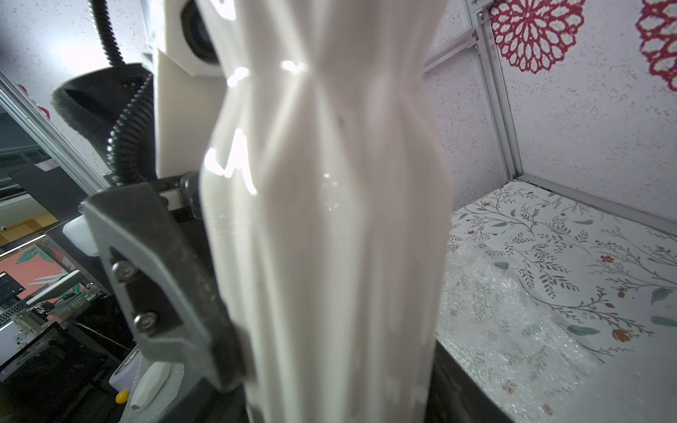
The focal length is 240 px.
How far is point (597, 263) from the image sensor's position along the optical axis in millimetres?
384

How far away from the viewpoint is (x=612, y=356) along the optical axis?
0.295 m

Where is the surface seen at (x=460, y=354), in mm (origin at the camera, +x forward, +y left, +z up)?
(382, -202, -222)

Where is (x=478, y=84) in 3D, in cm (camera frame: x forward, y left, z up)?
(60.9, -36.8, 29.6)

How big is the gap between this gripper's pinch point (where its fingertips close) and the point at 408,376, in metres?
0.039

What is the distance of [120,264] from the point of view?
0.266ft

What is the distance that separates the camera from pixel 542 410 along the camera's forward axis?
28.9 centimetres

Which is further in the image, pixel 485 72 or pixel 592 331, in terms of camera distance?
pixel 485 72

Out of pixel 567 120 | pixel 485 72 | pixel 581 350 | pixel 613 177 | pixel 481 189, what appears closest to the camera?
pixel 581 350

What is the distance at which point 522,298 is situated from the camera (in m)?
0.400

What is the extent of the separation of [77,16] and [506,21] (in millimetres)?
908

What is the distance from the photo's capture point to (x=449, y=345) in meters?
0.402

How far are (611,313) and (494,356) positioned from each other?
0.162 metres

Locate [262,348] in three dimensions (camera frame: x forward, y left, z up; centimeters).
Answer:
(5.9, 1.8, -3.3)

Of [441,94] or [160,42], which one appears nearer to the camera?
[160,42]

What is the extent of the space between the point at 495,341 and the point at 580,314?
0.393 feet

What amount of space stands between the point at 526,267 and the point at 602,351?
154 mm

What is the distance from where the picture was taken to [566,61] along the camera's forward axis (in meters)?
0.434

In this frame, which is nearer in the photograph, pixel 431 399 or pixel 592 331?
pixel 431 399

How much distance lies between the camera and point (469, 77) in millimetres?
601

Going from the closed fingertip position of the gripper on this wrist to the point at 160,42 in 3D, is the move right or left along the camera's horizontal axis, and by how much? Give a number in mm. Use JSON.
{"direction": "left", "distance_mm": 71}

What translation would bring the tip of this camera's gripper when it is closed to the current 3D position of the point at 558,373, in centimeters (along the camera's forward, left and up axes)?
(21.2, -28.9, -15.2)

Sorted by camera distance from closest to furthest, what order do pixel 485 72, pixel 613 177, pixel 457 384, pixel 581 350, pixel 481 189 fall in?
pixel 457 384 < pixel 581 350 < pixel 613 177 < pixel 485 72 < pixel 481 189

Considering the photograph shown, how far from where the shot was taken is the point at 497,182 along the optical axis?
0.711 metres

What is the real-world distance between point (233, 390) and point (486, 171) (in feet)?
2.649

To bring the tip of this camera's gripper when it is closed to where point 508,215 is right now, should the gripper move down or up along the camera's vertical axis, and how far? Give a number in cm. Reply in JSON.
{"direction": "up", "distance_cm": 3.2}

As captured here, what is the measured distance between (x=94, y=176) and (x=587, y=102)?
1107mm
